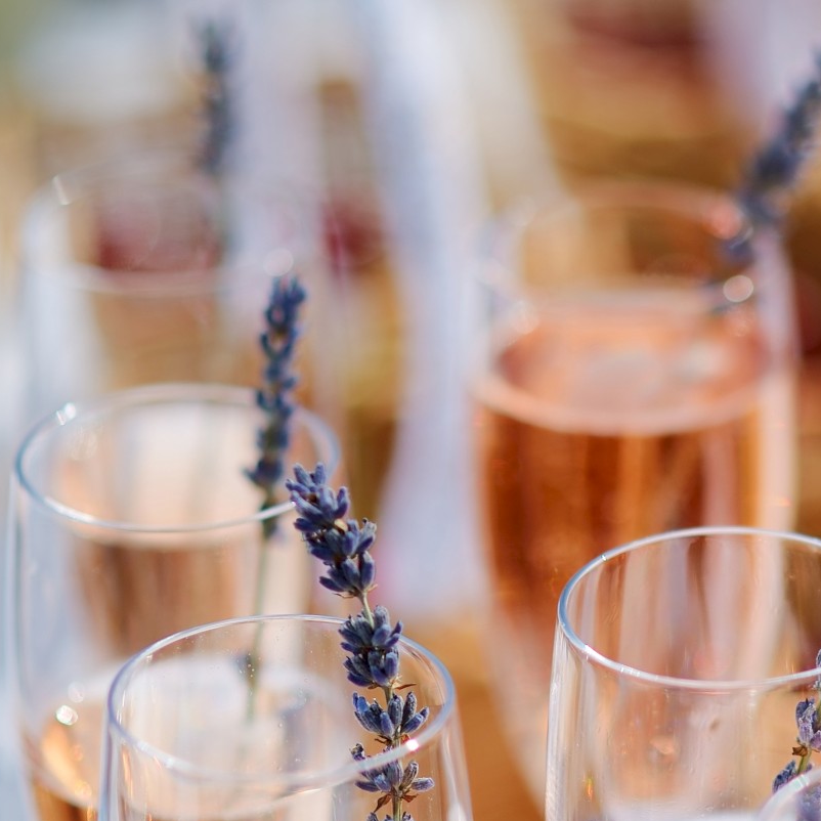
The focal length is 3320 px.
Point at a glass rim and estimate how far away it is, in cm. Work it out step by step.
Position in the image: (274, 778)
Endpoints: (104, 706), (448, 720)
Apparent size = sqrt((448 - 104)^2 + (720 - 706)^2) = 344 px
Real size: about 4.8 cm
Depth = focal length * real size / apparent size = 3320 * 4.8 / 344 = 46.3 cm
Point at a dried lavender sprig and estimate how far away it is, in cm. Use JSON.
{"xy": [370, 713], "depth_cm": 45.7}
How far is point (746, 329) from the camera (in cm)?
65.5
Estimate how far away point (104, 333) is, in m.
0.67
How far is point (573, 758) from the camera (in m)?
0.50
